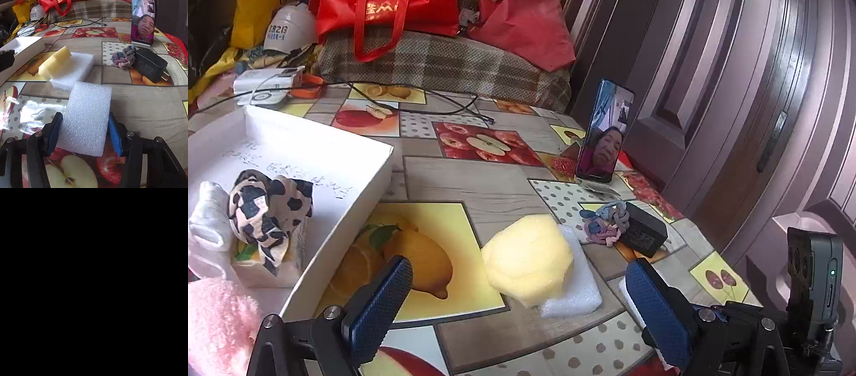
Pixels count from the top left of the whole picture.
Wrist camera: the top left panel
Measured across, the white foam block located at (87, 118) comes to 4.9cm.
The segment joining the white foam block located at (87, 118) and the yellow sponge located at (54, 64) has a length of 9.6cm.
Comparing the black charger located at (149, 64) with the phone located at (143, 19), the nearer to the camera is the black charger.
